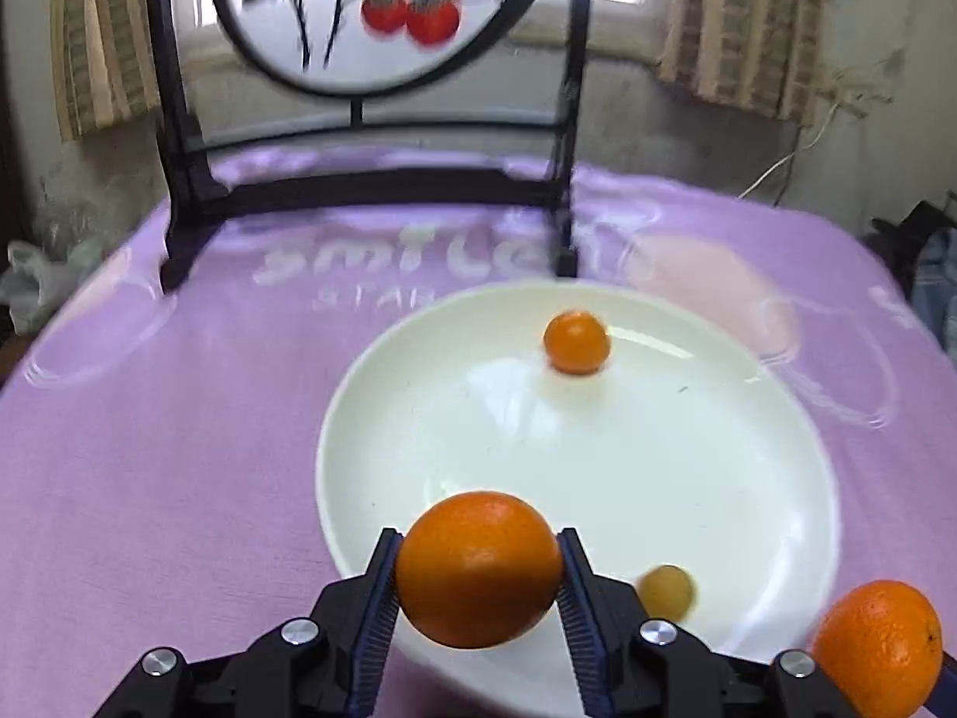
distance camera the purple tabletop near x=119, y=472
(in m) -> 0.220 metres
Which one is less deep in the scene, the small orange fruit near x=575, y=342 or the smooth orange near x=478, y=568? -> The smooth orange
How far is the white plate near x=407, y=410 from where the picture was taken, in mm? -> 249 millimetres
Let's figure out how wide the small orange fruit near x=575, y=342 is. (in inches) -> 1.6 inches
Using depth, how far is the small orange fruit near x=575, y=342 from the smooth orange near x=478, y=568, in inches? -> 7.6 inches
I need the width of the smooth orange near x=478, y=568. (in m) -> 0.038 metres
